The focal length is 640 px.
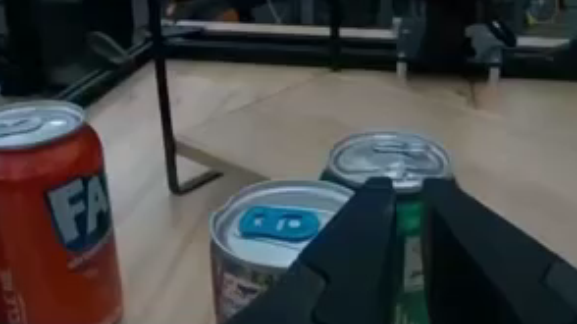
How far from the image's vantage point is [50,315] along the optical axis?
0.328m

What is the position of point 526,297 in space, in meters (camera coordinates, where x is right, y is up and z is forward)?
(0.025, -0.014, 0.065)

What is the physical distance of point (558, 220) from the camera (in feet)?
1.201

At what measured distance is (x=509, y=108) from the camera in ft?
2.090

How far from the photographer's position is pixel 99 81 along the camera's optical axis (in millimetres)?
692

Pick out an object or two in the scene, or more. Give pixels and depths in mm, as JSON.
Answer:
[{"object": "blue-topped can", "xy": [281, 240], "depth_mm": 202}]

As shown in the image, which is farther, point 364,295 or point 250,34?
point 250,34

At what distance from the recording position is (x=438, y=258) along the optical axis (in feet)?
0.302

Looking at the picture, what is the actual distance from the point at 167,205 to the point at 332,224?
41.0 cm

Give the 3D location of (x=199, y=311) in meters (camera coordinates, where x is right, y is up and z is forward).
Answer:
(-0.049, -0.084, 0.377)

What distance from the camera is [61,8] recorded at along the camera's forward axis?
2.870m

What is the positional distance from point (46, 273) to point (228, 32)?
22.74 inches

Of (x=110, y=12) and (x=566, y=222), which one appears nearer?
(x=566, y=222)

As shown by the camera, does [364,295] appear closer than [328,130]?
Yes

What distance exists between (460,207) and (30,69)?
3.140m

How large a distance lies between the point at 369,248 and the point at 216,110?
584 millimetres

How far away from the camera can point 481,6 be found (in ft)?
2.297

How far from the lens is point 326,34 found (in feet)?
2.753
